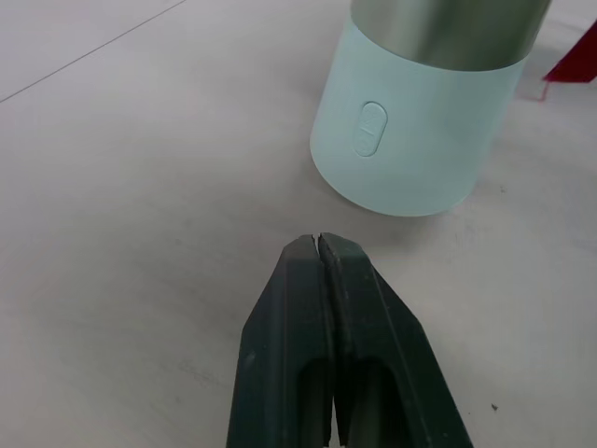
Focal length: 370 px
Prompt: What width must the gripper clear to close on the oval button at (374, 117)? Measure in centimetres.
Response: 1.0 cm

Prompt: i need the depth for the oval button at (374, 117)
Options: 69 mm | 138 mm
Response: 138 mm

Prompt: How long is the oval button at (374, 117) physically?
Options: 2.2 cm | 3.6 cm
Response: 2.2 cm

